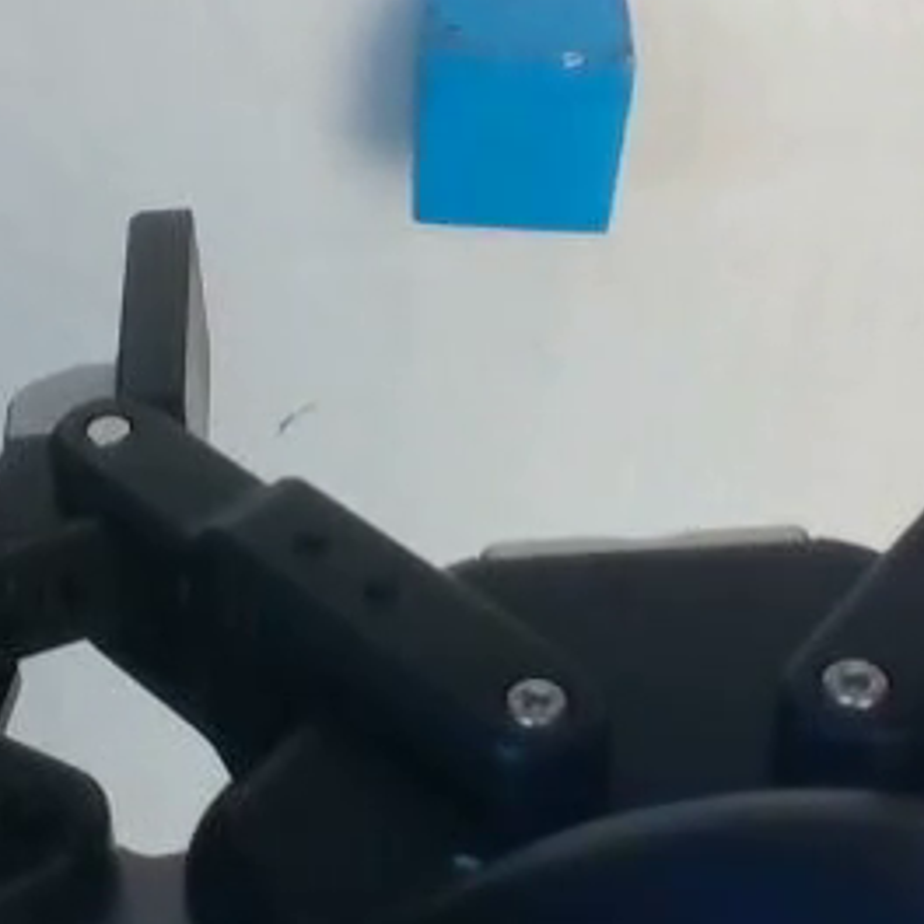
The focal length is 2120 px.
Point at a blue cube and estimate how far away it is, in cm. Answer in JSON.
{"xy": [519, 92], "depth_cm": 51.0}
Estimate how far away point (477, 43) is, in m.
0.511
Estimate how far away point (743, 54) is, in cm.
55.7
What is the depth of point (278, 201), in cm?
59.5
